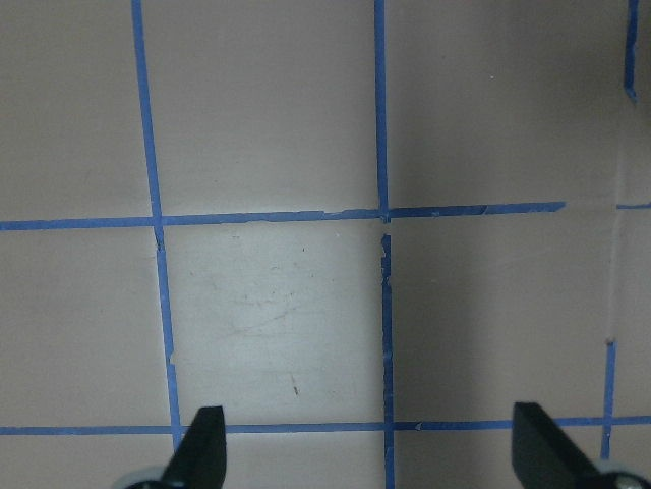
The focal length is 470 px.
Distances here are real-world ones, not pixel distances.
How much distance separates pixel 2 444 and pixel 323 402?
0.372 metres

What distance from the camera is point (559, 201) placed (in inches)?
18.79

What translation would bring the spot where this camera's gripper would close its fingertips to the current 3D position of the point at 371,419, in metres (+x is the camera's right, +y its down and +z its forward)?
(0.035, 0.133, 0.359)

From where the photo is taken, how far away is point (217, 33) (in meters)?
0.461

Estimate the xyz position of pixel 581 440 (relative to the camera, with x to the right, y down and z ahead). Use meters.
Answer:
(0.278, 0.213, 0.517)

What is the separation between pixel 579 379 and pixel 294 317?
31.3cm

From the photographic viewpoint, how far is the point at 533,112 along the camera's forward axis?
46.5cm

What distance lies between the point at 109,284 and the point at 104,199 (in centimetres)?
9.1

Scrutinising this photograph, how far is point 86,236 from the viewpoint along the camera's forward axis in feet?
1.628

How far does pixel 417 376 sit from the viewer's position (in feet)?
1.675

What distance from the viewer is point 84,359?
518 millimetres

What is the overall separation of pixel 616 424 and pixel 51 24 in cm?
72.1

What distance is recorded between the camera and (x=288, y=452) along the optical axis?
20.80 inches

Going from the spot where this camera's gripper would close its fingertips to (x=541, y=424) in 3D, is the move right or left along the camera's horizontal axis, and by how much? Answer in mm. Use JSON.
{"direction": "right", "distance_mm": 46}

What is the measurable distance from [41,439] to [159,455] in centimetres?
13.6

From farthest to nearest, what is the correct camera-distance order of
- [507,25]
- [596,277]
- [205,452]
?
1. [596,277]
2. [507,25]
3. [205,452]

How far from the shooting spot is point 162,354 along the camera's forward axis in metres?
0.514

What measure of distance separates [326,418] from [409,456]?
0.339 feet

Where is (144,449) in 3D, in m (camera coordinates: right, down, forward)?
(-0.207, 0.230, 0.533)

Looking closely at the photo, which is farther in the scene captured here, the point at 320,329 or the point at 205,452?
the point at 320,329

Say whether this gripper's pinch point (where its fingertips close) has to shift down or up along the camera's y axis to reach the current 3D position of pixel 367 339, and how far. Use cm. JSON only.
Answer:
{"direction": "down", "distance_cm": 4.2}

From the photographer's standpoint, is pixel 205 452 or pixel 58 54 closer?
pixel 205 452

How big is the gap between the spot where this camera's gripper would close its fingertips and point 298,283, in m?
0.341

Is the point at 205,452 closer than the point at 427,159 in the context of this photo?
Yes

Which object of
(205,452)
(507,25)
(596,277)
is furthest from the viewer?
(596,277)

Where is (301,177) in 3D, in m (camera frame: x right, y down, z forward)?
(-0.027, -0.070, 0.480)

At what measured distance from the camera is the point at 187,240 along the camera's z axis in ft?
1.621
